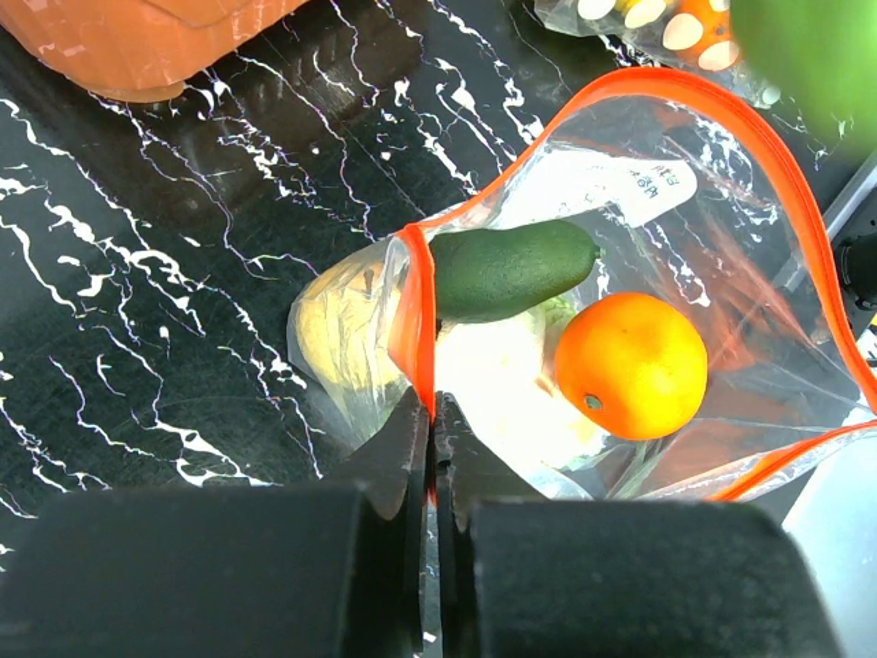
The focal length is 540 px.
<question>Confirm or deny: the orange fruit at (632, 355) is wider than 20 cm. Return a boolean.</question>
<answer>False</answer>
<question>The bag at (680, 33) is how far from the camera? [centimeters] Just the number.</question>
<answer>40.8</answer>
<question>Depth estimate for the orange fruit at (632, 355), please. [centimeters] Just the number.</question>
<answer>24.6</answer>
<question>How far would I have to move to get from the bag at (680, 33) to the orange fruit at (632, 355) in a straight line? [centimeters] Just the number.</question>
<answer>30.7</answer>
